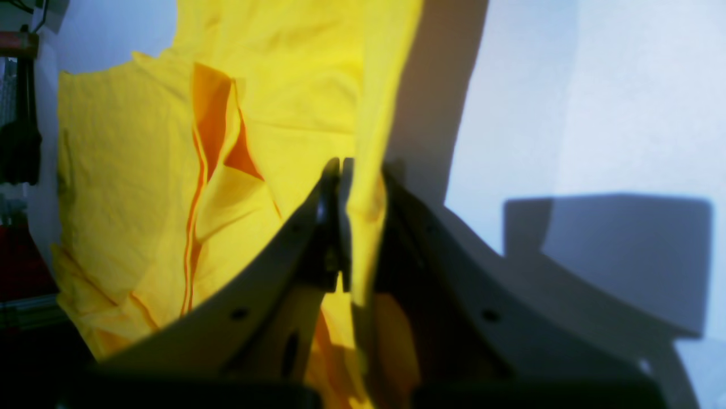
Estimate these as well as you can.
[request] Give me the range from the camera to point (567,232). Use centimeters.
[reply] 9.7 cm
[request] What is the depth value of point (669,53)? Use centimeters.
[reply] 7.7 cm
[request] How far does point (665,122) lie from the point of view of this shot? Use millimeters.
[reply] 80 mm
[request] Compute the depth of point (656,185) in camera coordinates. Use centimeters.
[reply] 8.3 cm
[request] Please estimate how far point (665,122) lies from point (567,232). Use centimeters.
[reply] 3.7 cm
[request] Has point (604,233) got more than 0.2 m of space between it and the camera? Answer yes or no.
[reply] no
